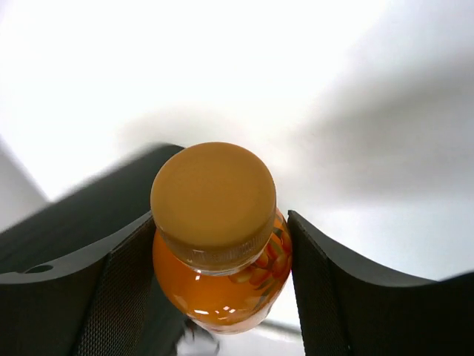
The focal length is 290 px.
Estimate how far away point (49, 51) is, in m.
0.450
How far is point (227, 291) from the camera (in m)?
0.106
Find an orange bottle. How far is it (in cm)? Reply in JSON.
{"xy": [223, 242], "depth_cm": 8.1}
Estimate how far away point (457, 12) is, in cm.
19.4
